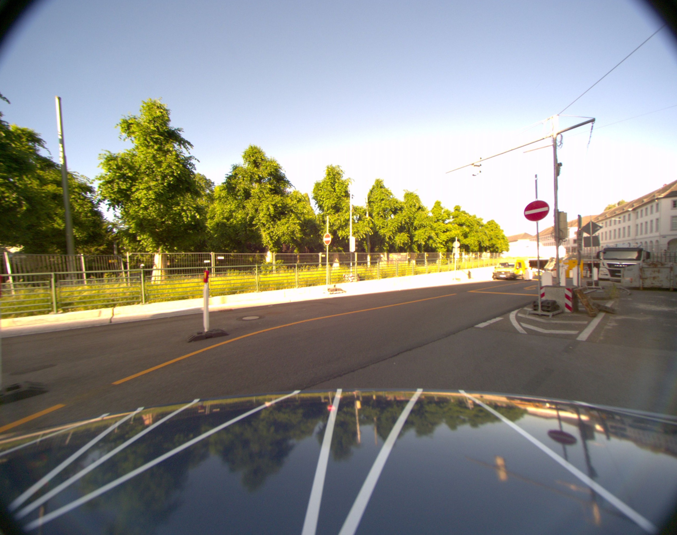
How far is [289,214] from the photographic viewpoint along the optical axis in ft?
56.5

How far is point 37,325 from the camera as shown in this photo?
6.71 m

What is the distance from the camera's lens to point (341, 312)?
8.71 meters

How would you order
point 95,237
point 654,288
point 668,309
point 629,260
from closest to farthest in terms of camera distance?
point 668,309, point 654,288, point 629,260, point 95,237

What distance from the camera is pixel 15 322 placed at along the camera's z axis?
6789 millimetres

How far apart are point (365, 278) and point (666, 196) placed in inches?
2662

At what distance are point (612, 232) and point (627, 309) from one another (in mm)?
90135

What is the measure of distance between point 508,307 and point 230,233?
21.5m

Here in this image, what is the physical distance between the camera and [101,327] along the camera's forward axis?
707cm

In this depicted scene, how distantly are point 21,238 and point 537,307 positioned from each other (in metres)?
28.3

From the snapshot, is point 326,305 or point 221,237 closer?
point 326,305

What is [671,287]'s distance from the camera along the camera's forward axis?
1243 centimetres

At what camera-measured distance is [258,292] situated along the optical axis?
1138 cm

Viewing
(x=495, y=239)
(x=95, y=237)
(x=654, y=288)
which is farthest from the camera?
(x=495, y=239)

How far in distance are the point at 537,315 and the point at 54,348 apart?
12738 mm

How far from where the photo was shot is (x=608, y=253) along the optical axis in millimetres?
22491

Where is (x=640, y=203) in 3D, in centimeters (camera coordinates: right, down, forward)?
(7036, -1557, 5557)

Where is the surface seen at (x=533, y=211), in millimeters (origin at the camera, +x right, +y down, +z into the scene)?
(5513, -1650, 6762)

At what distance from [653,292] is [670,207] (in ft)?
180

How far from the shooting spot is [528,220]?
6863 mm

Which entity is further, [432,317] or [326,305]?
[326,305]

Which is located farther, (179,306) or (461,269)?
(461,269)

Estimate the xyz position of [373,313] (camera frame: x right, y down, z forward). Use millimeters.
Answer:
(1229, 1553, 8595)
